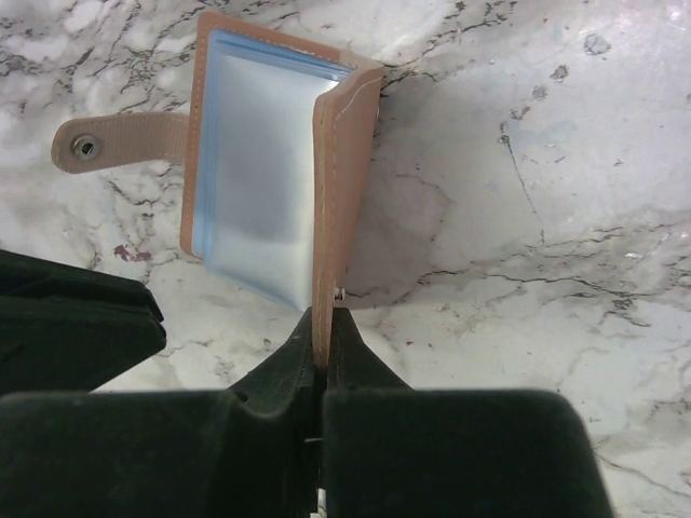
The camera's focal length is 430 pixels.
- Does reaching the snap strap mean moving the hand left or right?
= left
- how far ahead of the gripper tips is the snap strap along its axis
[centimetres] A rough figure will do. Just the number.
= 5
